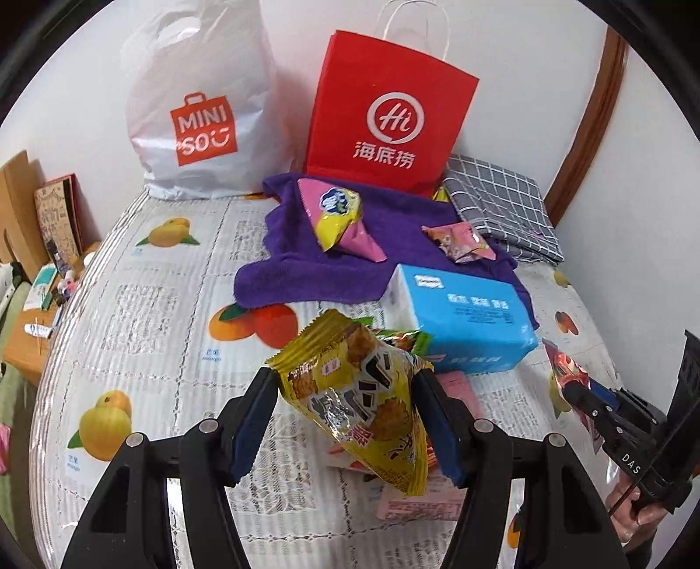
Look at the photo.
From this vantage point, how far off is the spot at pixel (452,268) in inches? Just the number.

14.0

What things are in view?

A white plastic bag, a red paper bag, a purple cloth, a checkered cloth, a blue and white pack, several snack packets and black grippers are in view.

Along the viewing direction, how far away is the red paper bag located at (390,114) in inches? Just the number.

12.3

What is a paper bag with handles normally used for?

It is used for carrying shopping or other items.

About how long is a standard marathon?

About 42 kilometres

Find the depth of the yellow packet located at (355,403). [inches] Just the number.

3.3

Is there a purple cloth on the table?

Yes, there is.

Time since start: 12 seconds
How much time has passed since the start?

12 seconds

